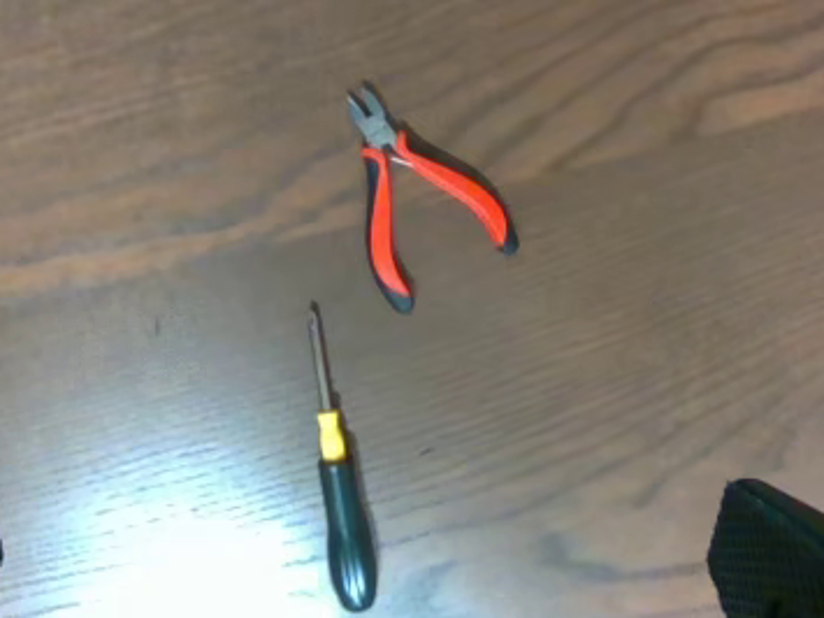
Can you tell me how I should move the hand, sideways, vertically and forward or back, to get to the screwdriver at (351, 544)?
right by 0.000m / down by 0.206m / forward by 0.207m

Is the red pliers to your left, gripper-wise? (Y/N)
N

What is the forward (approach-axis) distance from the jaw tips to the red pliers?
0.285m

